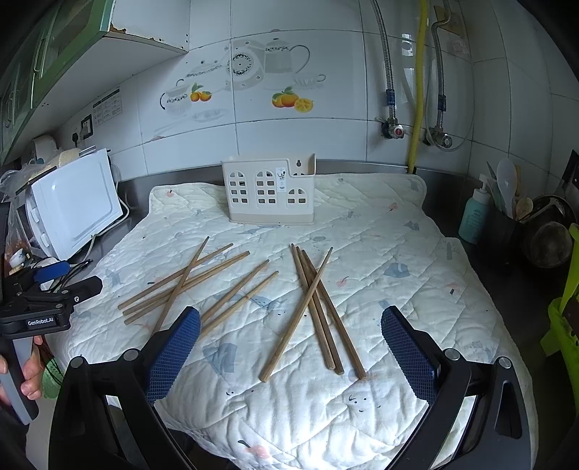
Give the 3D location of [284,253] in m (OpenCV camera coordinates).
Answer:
(-0.006, 0.013, 0.383)

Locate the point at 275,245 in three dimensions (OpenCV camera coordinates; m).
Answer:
(-0.024, -0.001, 0.405)

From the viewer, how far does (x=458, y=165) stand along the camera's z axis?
46.3 cm

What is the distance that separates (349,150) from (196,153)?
41.5cm

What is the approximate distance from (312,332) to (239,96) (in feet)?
1.790

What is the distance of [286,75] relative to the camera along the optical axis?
423 millimetres

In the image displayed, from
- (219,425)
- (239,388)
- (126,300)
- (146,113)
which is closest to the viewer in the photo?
(219,425)

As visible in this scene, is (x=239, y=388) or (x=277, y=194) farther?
(x=277, y=194)

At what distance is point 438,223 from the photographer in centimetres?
46.7

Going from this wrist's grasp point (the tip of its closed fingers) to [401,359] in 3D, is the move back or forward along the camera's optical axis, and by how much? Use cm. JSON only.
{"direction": "back", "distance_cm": 5.0}

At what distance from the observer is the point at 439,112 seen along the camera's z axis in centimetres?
37.6

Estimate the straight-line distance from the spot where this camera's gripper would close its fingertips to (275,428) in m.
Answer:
0.127

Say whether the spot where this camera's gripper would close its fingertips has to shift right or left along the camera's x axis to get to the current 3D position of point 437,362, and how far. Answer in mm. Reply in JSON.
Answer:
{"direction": "right", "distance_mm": 52}

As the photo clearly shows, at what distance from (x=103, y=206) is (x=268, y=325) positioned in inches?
25.37

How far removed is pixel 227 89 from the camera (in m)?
0.450

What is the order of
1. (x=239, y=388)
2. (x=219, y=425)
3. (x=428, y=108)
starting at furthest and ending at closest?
(x=428, y=108)
(x=239, y=388)
(x=219, y=425)

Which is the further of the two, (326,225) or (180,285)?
(326,225)

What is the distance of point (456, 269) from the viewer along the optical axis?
307 millimetres

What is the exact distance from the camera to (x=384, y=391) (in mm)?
168

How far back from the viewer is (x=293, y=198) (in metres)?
0.448

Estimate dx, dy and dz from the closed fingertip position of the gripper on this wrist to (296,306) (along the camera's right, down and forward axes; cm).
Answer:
(0.9, 4.1, 15.1)

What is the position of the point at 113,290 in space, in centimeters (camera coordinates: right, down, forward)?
(-31.2, 8.0, 30.1)

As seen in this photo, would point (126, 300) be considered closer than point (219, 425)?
No

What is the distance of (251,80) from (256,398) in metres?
0.616

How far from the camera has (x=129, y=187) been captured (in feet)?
2.018

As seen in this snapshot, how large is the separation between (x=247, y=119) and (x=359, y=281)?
46.3cm

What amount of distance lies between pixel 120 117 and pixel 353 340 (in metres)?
0.869
